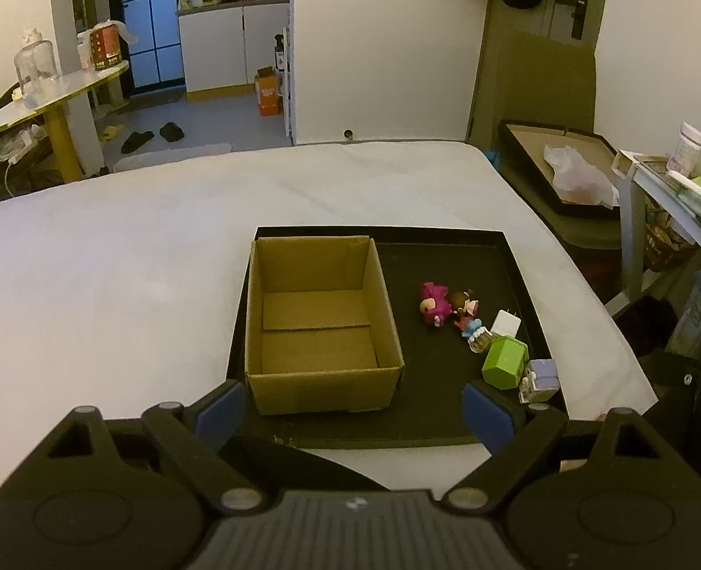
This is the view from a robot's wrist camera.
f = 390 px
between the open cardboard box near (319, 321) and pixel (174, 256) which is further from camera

I'd go with pixel (174, 256).

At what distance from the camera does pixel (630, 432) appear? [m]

I'd estimate 0.074 m.

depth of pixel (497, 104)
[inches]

That's 37.6 in.

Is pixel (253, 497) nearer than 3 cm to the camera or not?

No.

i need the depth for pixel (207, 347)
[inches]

About 19.0 in from the camera.

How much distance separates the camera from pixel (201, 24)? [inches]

Roughly 84.6 in from the viewpoint.

